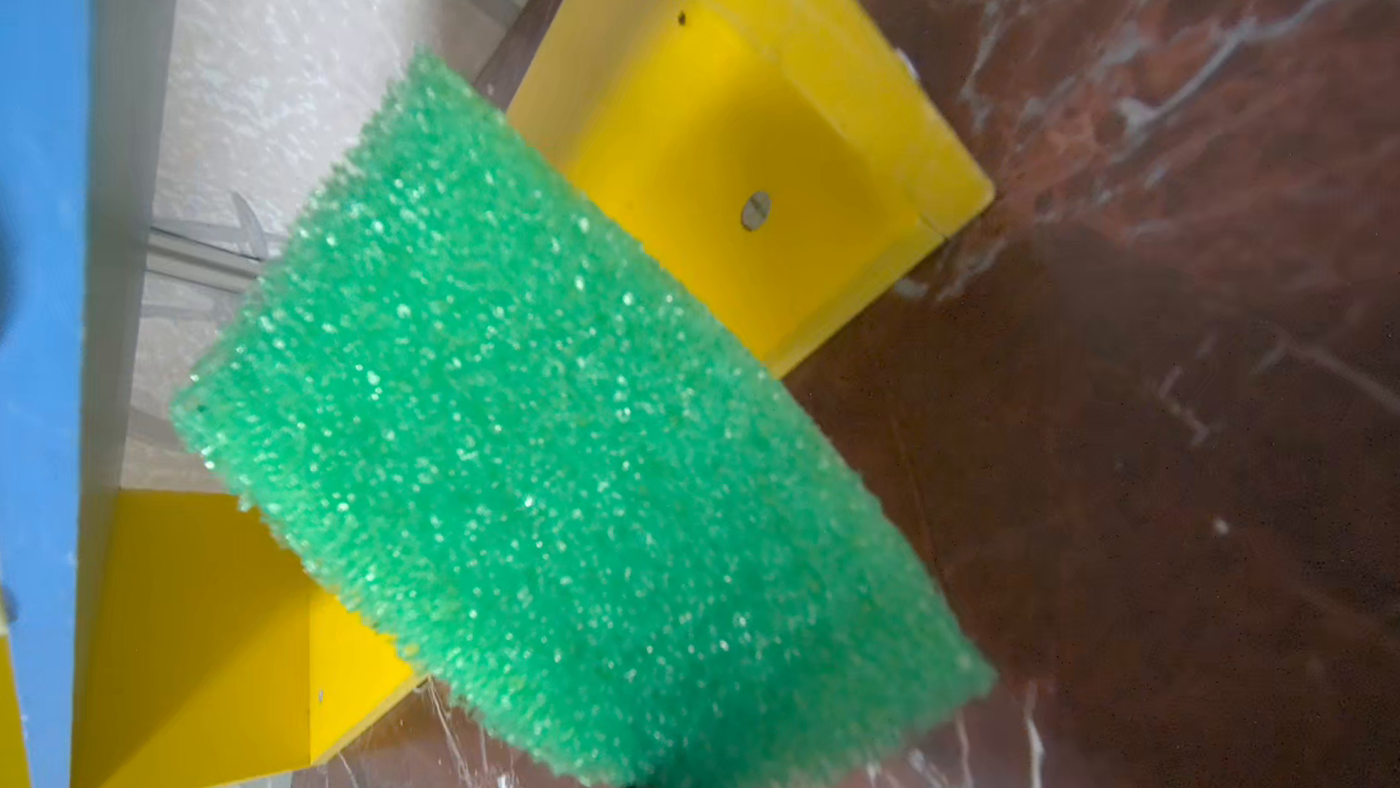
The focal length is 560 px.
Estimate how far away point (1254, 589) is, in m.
0.086
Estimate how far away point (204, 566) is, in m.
0.417
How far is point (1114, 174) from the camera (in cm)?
10.5
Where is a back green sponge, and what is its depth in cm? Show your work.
Pixel: (528, 459)
Edge pixels: (425, 669), (734, 338)
Size in the image = sqrt((734 - 425)**2 + (669 - 338)**2) = 453 px
Real size ~ 6.7 cm
Distance = focal length * real size / size in the image = 560 * 6.7 / 453 = 8.3 cm
